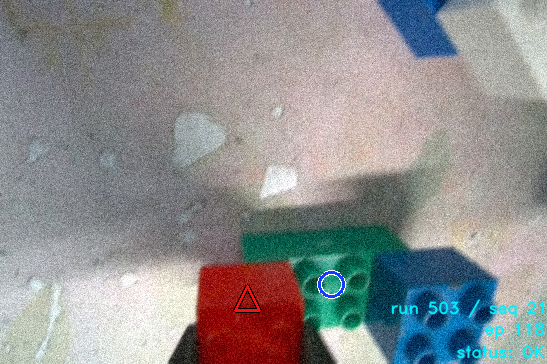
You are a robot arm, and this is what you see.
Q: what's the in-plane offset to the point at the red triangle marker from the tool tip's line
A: Left: 0.1 centimeters, then up: 1.9 centimeters.
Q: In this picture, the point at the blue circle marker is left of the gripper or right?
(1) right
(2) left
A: (1)
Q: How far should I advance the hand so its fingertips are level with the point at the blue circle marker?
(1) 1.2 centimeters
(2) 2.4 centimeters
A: (1)
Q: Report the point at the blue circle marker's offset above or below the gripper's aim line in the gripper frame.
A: Up: 0.5 centimeters.
